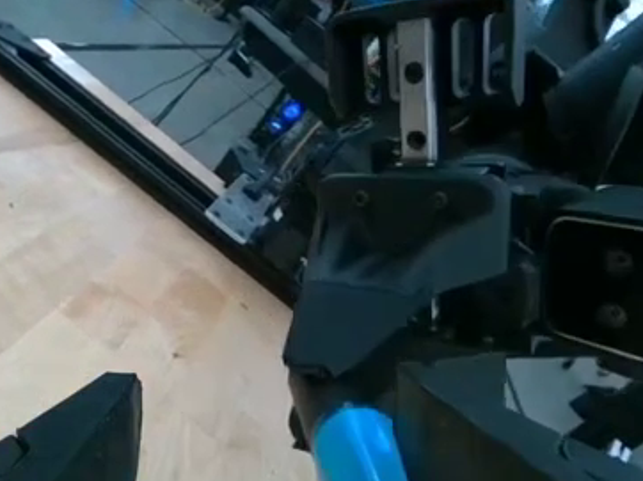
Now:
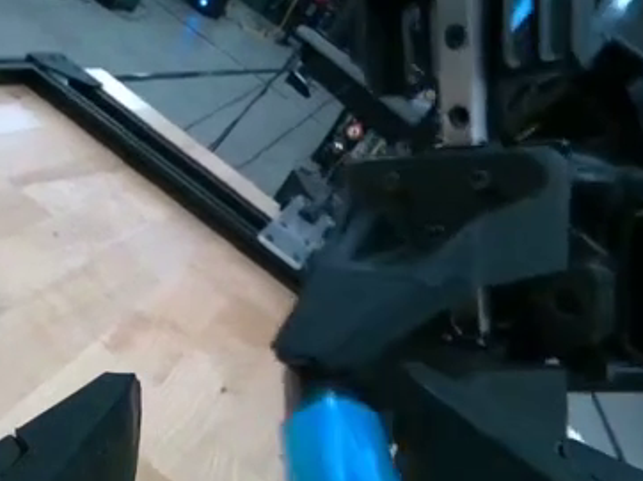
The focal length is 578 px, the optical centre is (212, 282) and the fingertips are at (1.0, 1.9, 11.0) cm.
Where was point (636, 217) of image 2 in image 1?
[554, 223]
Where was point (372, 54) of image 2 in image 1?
[335, 76]
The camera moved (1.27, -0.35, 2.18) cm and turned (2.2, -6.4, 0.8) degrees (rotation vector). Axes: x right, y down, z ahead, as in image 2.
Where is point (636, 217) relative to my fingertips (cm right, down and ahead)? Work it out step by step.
Same point in image 1: (554, 223)
Lens distortion: too large to triangulate
Depth by eye ≈ 14.8 cm
Right of the camera = (x - centre x) × depth / focal length = (636 - 212) × 14.8 / 578 = 10.9 cm
Down from the camera = (y - centre y) × depth / focal length = (217 - 282) × 14.8 / 578 = -1.7 cm
From the fingertips = (right, down, depth) - fingertips = (10.9, -1.7, 14.8) - (1.0, 1.9, 11.0) = (9.9, -3.6, 3.8) cm
If I closed now, would that point be between the fingertips? no
